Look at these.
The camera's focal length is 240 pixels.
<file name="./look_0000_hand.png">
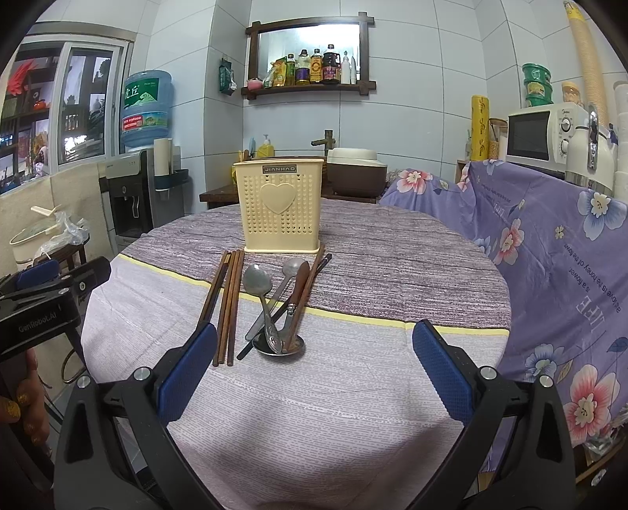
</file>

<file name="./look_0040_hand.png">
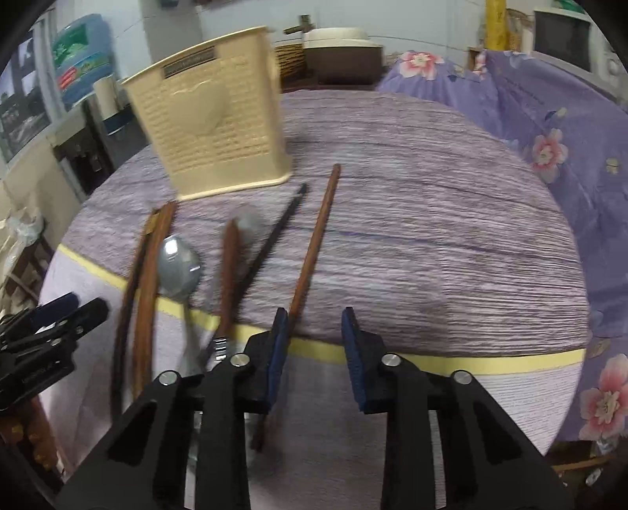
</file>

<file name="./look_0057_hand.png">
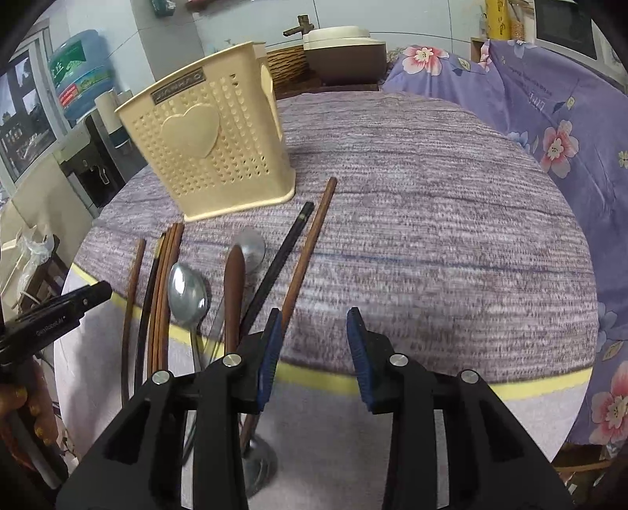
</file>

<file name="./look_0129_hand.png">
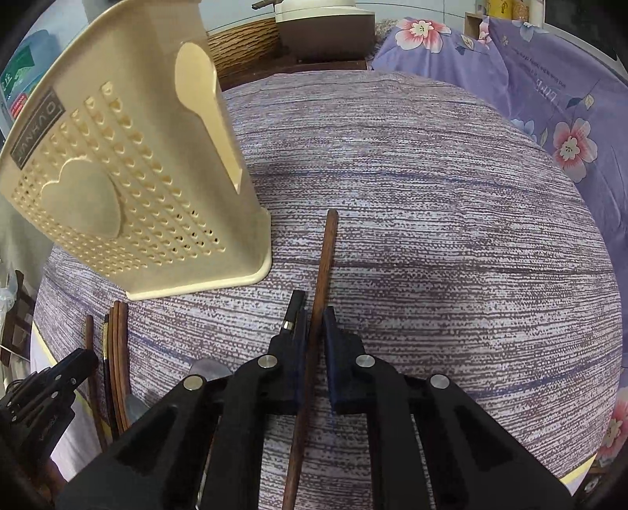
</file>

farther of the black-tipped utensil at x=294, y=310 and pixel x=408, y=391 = black-tipped utensil at x=294, y=310
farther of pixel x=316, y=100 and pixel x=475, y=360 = pixel x=316, y=100
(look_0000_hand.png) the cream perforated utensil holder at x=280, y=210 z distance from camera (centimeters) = 38.0
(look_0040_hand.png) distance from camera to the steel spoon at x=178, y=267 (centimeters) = 15.8
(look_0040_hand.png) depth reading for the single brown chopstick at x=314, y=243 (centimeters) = 17.7
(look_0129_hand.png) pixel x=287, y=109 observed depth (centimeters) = 27.7
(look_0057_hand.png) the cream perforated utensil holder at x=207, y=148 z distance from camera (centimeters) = 18.2
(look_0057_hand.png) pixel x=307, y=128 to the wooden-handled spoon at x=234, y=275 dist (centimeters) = 29.1
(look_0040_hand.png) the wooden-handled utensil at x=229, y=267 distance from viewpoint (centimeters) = 16.1
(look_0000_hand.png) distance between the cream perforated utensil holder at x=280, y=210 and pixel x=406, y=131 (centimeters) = 112.3
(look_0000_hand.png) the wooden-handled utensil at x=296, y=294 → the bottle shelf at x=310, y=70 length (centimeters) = 128.3
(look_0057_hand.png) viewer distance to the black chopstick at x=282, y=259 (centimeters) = 18.6
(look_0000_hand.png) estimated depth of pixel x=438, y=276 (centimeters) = 33.3
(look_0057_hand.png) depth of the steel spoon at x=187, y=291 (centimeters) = 16.5
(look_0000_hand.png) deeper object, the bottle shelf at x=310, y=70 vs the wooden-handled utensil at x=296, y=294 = bottle shelf
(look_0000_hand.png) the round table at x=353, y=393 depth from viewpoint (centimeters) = 16.7
